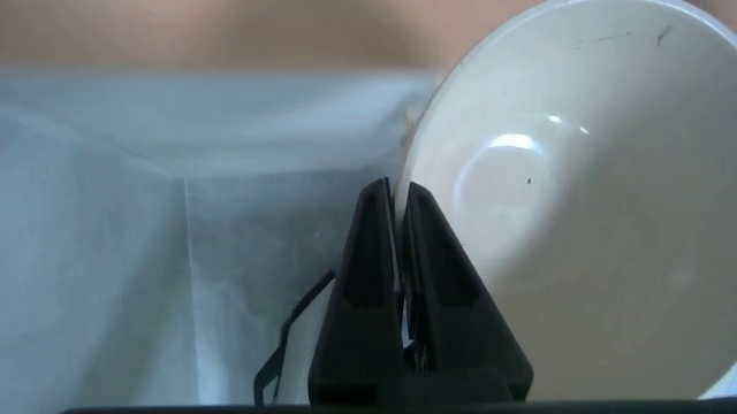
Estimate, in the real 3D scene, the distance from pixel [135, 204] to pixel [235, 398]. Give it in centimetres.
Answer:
60.7
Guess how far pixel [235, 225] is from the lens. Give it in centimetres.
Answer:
93.1
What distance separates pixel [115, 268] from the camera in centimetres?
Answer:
54.7
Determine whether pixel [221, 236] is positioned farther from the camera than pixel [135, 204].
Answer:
yes
